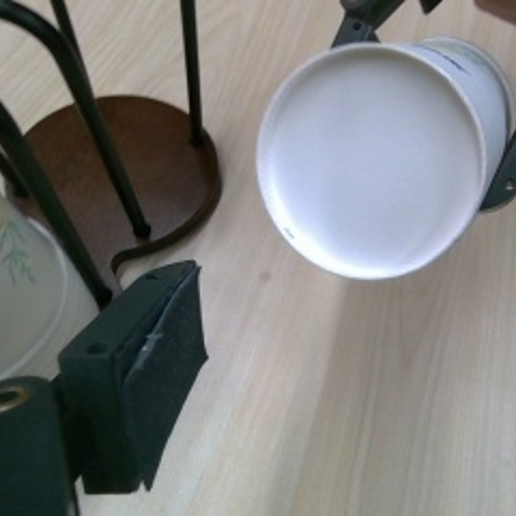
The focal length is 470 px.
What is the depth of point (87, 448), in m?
0.066
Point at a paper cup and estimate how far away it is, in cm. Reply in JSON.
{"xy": [385, 130], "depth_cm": 10.5}
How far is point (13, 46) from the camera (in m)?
0.298
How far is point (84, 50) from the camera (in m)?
0.304
